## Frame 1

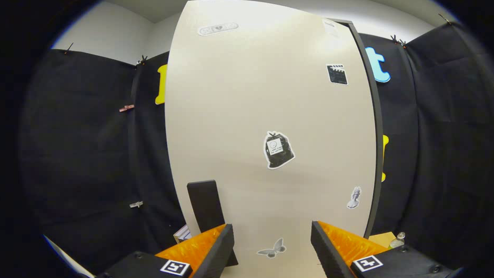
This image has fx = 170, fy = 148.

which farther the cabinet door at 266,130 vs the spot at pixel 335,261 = cabinet door at 266,130
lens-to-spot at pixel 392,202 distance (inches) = 28.7
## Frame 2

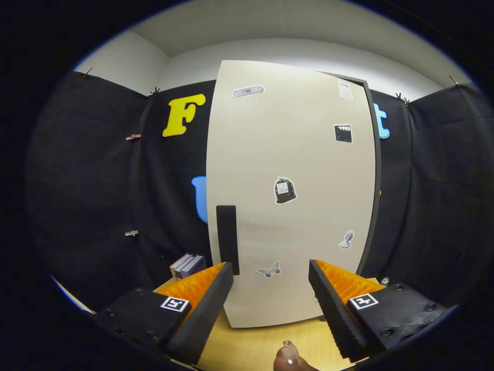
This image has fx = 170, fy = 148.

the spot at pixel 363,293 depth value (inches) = 2.6
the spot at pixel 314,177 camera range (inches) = 11.5
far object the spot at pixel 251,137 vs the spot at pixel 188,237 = spot at pixel 188,237
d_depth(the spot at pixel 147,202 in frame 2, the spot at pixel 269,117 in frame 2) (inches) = 23.5
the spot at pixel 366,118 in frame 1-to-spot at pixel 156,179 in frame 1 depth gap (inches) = 23.9
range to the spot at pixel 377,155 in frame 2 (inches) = 11.6
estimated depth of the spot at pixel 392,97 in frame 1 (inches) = 28.4
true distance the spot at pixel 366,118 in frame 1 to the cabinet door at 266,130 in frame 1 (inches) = 7.7
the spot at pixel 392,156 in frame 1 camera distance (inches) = 29.0
